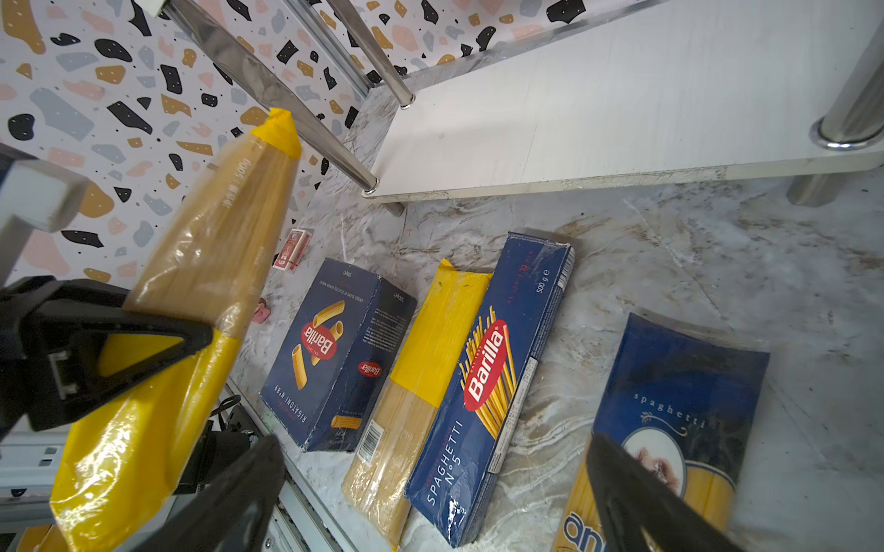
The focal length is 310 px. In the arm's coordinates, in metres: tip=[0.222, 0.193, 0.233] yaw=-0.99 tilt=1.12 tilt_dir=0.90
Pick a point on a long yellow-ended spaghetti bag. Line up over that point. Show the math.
Long yellow-ended spaghetti bag: at (215, 230)
Where the gripper would land: (582, 474)
Error right in the picture ≈ -0.150 m
Error up in the picture ≈ 0.121 m
Picture right, in the arm's axes = (cos(yaw), sin(yaw)) = (cos(-0.99), sin(-0.99)) = (0.549, -0.836)
Picture up, in the arm's axes = (-sin(yaw), cos(yaw)) = (0.836, 0.549)
Move = error right × picture right + error up × picture up = -0.150 × (0.549, -0.836) + 0.121 × (0.836, 0.549) = (0.019, 0.192) m
New position = tip + move = (0.222, 0.193) + (0.019, 0.192) = (0.241, 0.385) m
Distance to move = √(0.019² + 0.192²) = 0.193 m
Lined up to begin with (within 0.02 m)? 0.193 ≥ 0.02, so no
